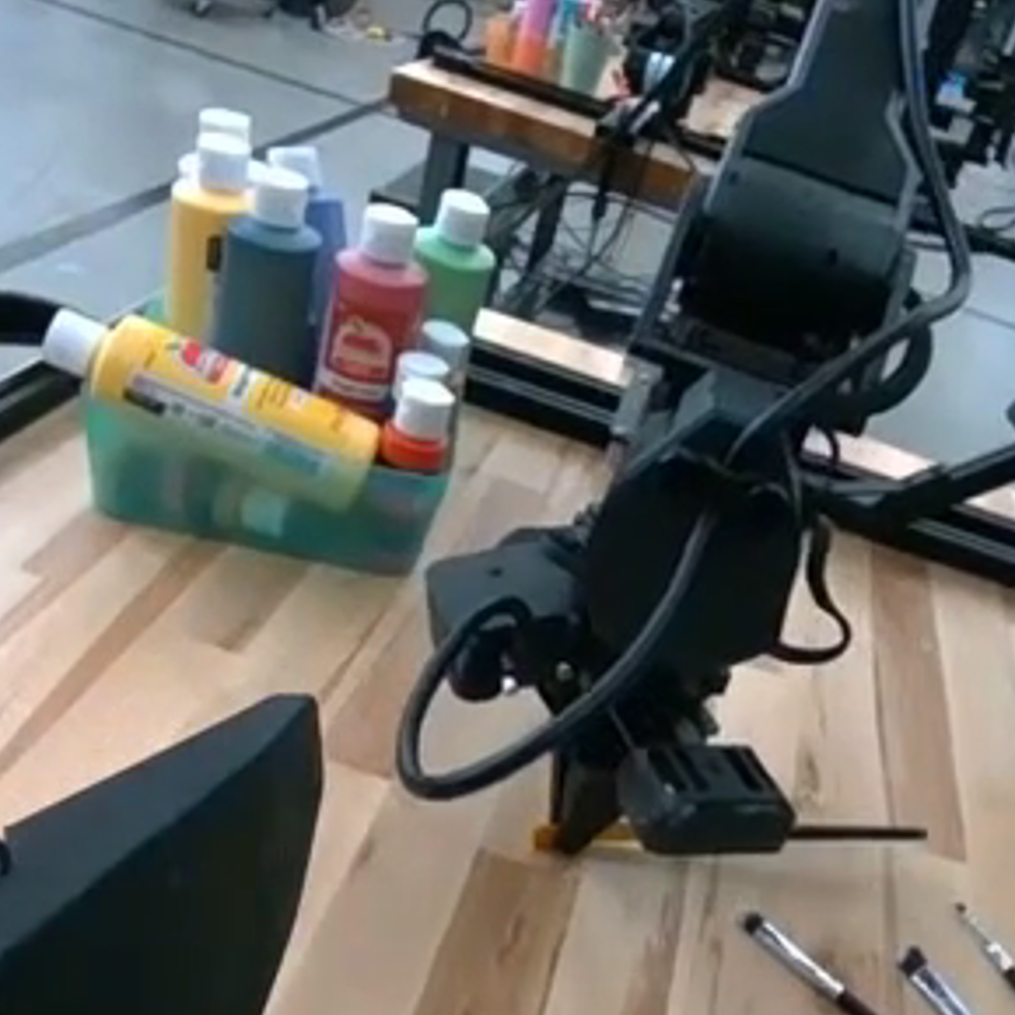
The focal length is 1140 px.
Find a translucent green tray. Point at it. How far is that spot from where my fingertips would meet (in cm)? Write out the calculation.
Where the fingertips would meet: at (703, 775), depth ~ 11.0 cm
Translucent green tray: at (176, 491), depth ~ 57.5 cm
Forward = object depth - fingertip depth = 57.5 - 11.0 = 46.5 cm
Right of the fingertips ~ -22.4 cm
Down from the fingertips ~ -6.2 cm
Straight-line distance = sqrt(forward**2 + right**2 + down**2) = sqrt(46.5**2 + (-22.4)**2 + (-6.2)**2) = 52.0 cm
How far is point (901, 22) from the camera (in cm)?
39.2
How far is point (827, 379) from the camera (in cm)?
33.7
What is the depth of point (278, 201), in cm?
58.1
